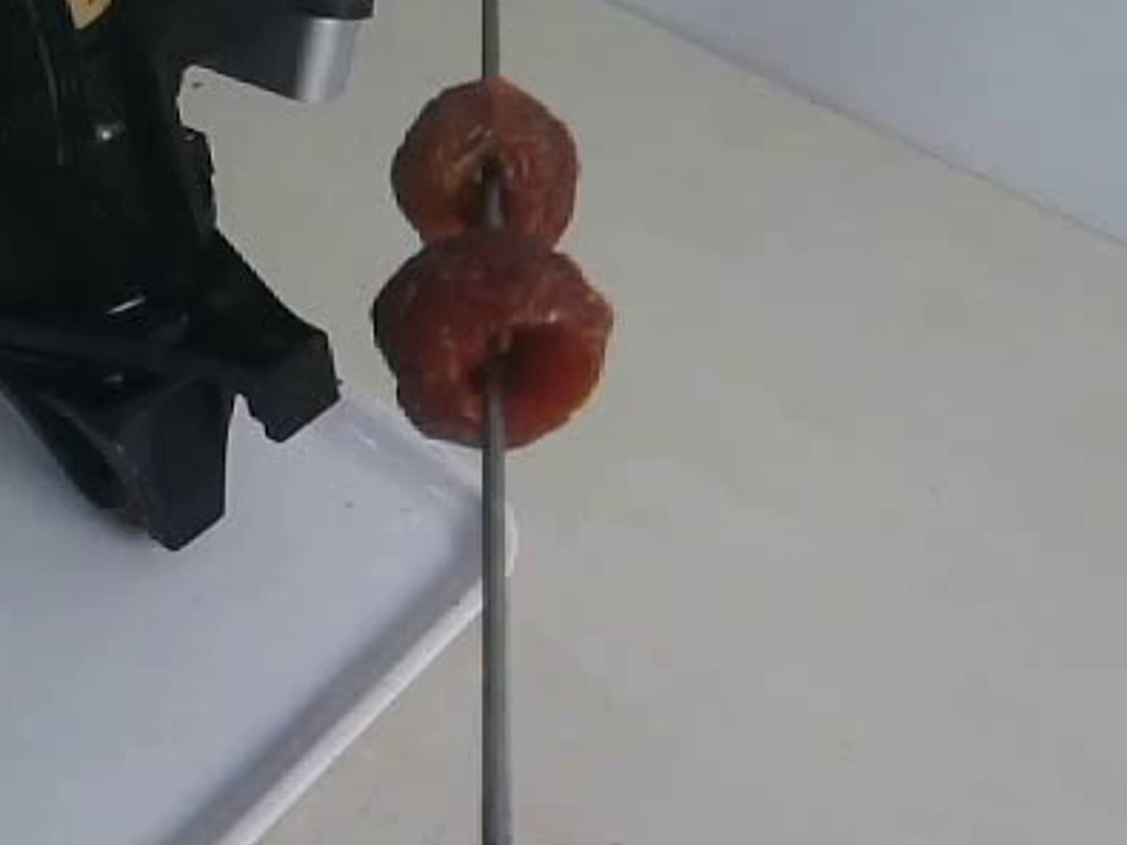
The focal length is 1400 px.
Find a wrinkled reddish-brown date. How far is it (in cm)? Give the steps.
Position in the image: (480, 295)
Endpoints: (412, 262), (567, 417)
Size in the image = √((567 − 412)² + (417 − 262)²) = 219 px
Physical size ≈ 2.1 cm
Depth = focal length × physical size ÷ size in the image = 1400 × 2.1 ÷ 219 = 13.4 cm
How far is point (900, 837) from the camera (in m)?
0.390
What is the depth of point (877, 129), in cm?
56.9
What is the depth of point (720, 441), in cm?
46.4
